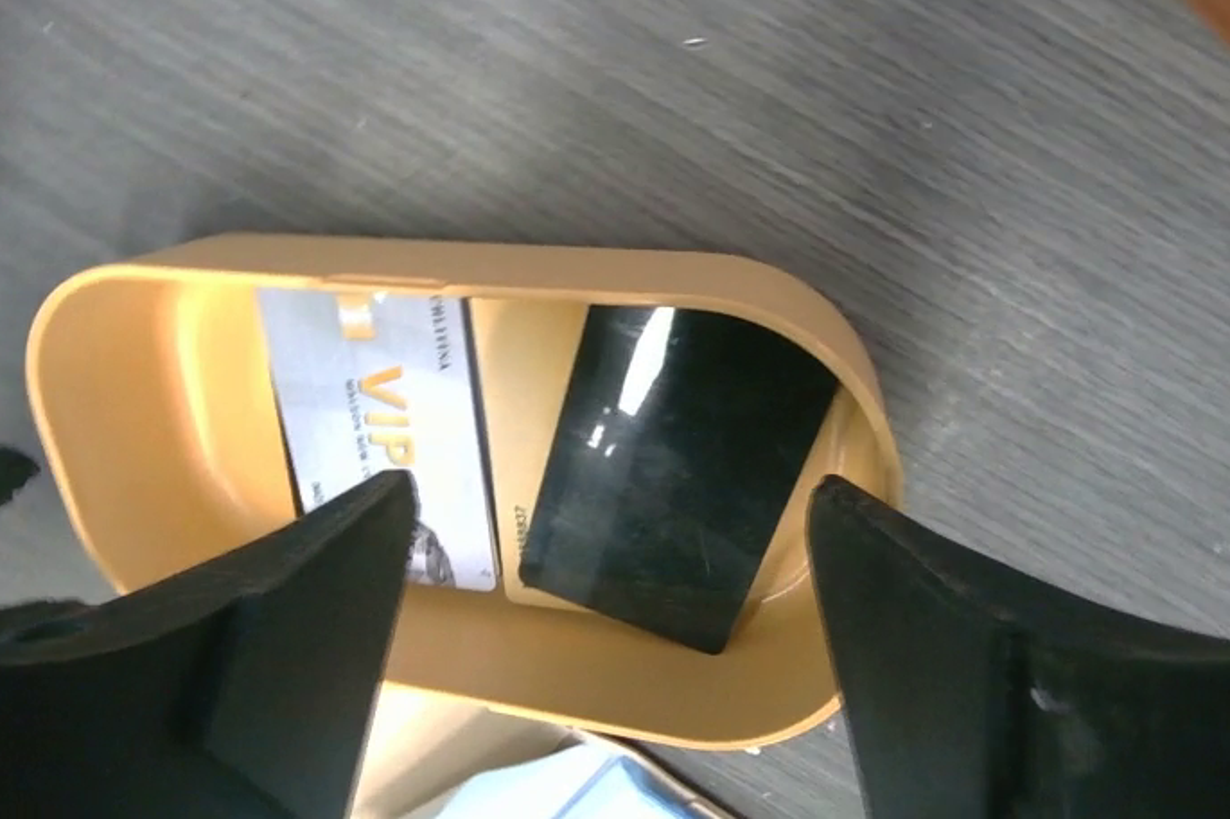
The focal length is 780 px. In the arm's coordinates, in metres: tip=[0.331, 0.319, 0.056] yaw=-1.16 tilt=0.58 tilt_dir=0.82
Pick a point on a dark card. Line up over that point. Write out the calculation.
Dark card: at (679, 469)
Going straight down, the gripper lands at: (637, 438)
Offset right in the picture ~ 0.010 m
Offset up in the picture ~ -0.007 m
Picture right, in the arm's axes = (cos(yaw), sin(yaw)) = (cos(-1.16), sin(-1.16)) = (0.399, -0.917)
Picture up, in the arm's axes = (-sin(yaw), cos(yaw)) = (0.917, 0.399)
Move = offset right * picture right + offset up * picture up = 0.010 * (0.399, -0.917) + (-0.007) * (0.917, 0.399) = (-0.002, -0.012) m
New position = tip + move = (0.331, 0.319) + (-0.002, -0.012) = (0.329, 0.307) m
Distance to move = sqrt((-0.002)**2 + (-0.012)**2) = 0.012 m
Already lined up (within 0.02 m)? 0.012 < 0.02, so yes
